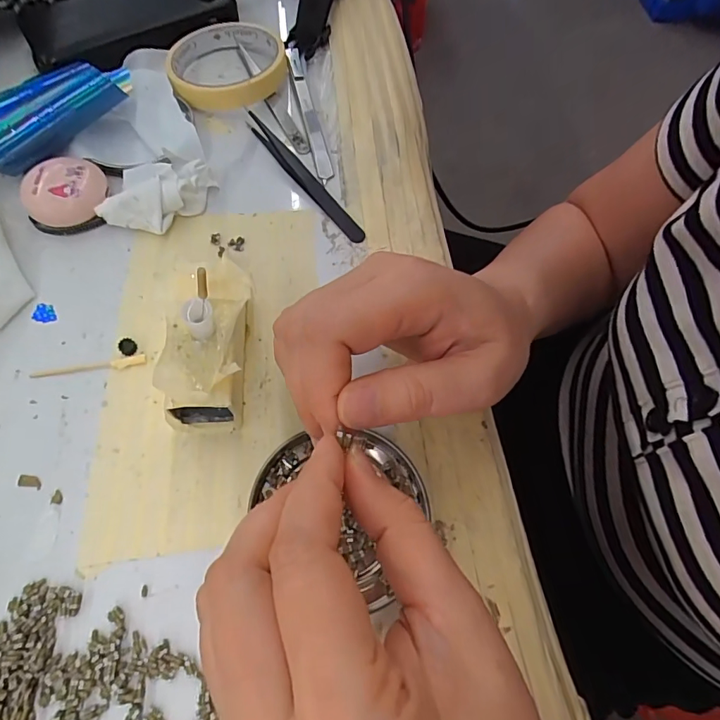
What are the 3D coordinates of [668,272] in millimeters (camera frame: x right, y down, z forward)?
(153, -45, 242)

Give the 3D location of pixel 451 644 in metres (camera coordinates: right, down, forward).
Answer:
(0.023, 0.073, 0.126)

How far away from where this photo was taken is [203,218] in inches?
11.06

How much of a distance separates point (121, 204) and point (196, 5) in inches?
7.68

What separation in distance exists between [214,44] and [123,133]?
0.113m

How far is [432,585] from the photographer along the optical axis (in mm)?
135

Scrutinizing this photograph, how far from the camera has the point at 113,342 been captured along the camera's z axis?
0.246 m

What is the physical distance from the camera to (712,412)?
0.217 meters

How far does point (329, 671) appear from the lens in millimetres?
101

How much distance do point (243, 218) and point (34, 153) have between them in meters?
0.138

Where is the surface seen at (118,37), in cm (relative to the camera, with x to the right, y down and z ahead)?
(-17.9, -23.8, 32.0)

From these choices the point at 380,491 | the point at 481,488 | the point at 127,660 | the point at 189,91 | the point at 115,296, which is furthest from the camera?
the point at 189,91

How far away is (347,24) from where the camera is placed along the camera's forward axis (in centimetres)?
36.5

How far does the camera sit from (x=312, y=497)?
12.9 centimetres

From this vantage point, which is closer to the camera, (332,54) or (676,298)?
(676,298)

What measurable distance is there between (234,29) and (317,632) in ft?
1.346

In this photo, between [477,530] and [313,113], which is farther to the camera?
[313,113]

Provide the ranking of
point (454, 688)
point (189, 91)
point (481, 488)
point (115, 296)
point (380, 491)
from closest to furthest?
1. point (454, 688)
2. point (380, 491)
3. point (481, 488)
4. point (115, 296)
5. point (189, 91)

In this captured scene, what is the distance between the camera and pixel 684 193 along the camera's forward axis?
0.266 metres

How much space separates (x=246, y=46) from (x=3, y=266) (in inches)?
9.95

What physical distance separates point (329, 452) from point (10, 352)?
20.3 centimetres

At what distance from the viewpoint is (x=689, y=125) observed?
0.250 meters

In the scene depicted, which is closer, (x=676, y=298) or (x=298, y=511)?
(x=298, y=511)
